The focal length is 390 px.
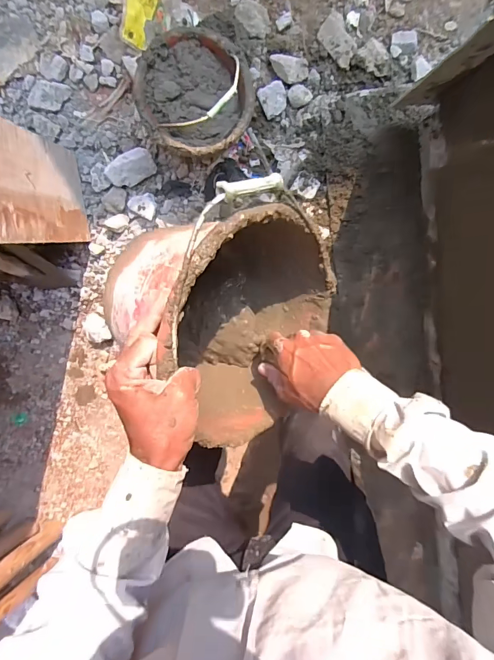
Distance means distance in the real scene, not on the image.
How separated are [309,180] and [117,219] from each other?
1.862 feet

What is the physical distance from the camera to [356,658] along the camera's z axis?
0.246 metres

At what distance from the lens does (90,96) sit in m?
1.096

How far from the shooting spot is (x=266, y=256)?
552 mm

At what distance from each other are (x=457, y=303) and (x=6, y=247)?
3.571ft

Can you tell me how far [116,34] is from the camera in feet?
3.483

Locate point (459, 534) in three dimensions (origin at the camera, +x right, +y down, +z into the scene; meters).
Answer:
(0.186, 0.179, 0.339)

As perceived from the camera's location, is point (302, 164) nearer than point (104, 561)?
No

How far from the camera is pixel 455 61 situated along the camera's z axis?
2.314 feet

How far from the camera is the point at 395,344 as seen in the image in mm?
1236

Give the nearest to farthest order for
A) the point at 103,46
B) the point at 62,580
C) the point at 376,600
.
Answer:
1. the point at 376,600
2. the point at 62,580
3. the point at 103,46

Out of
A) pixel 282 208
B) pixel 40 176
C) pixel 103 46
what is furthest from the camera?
pixel 103 46

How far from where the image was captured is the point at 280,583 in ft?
1.102

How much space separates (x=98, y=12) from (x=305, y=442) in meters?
1.219

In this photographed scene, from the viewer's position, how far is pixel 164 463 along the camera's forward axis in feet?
1.108

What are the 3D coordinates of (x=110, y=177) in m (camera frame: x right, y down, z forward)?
(-0.381, -0.426, 1.096)

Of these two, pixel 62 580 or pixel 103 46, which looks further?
pixel 103 46

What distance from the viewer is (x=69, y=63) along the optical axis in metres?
1.074

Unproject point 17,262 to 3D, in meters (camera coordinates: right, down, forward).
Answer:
(-0.570, -0.168, 0.973)

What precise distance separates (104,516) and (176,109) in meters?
0.962

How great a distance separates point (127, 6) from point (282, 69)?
0.436m

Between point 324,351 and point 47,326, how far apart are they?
3.436 feet

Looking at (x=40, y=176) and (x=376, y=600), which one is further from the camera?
(x=40, y=176)
